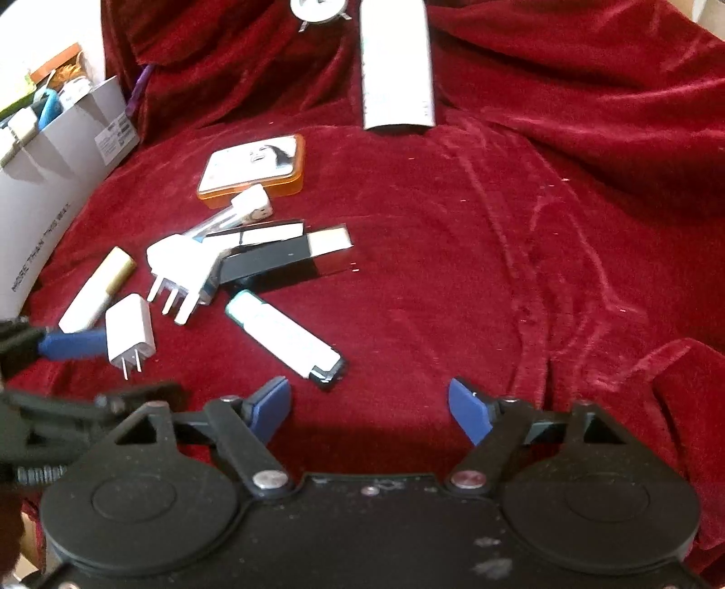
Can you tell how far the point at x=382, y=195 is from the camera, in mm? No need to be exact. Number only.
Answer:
227
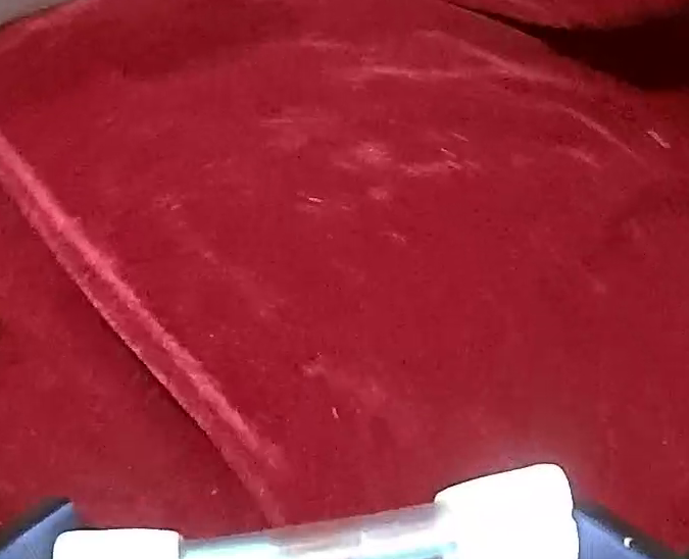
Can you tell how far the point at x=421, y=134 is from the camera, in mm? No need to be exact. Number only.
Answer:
240
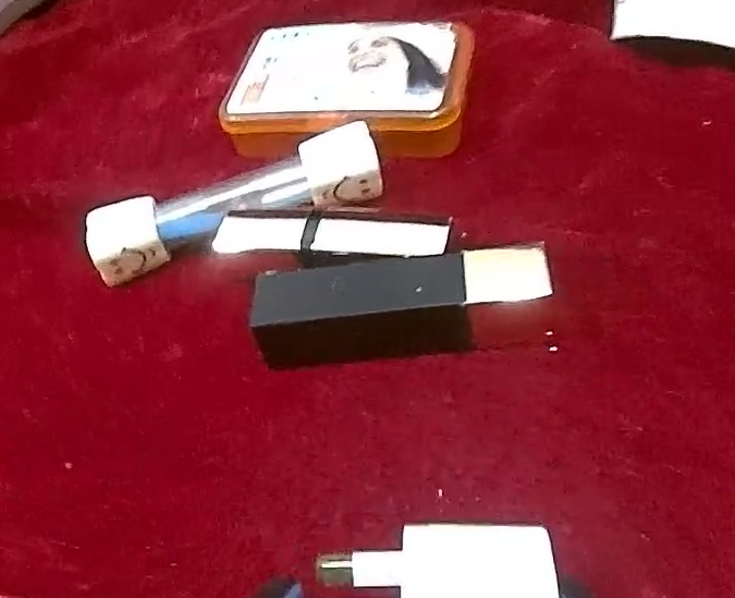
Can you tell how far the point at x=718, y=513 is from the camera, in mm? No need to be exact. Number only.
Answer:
169
